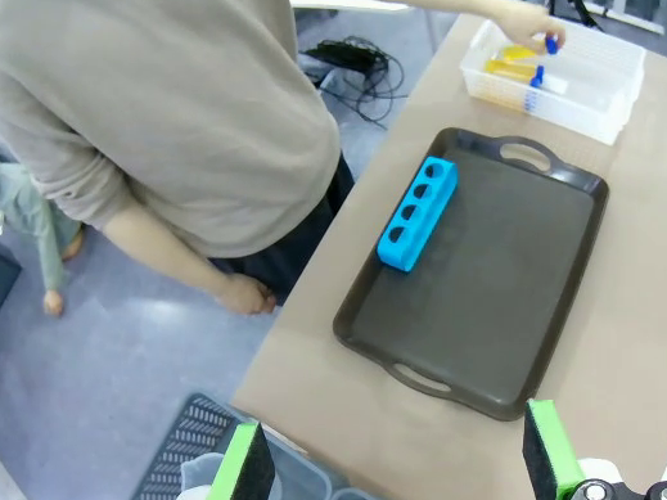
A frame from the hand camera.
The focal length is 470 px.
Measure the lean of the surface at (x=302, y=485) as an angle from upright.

89 degrees.

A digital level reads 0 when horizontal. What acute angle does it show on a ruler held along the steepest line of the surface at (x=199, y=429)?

88 degrees.

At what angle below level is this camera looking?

60 degrees.

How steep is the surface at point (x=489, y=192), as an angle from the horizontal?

1 degree.

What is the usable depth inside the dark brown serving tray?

2.4 cm.

